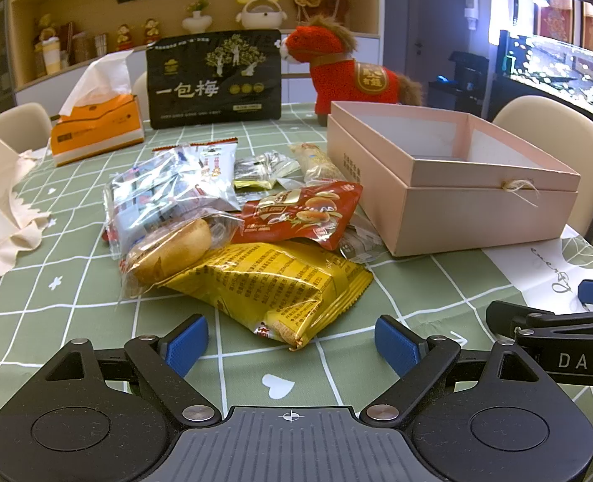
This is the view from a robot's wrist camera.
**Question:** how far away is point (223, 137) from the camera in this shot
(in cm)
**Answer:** About 41.8 cm

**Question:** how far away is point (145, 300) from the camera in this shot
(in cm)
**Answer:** About 17.3 cm

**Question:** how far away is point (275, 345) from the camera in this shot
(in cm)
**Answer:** About 15.1 cm

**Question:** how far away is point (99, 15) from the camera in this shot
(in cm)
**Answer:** About 95.8 cm

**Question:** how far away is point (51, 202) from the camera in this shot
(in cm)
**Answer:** About 28.2 cm

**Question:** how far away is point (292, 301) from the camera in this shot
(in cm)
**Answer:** About 14.8 cm

